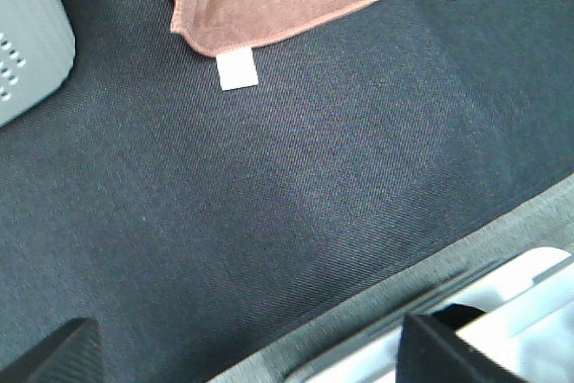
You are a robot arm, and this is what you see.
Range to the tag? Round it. 36cm
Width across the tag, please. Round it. 3cm
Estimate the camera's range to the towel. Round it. 36cm
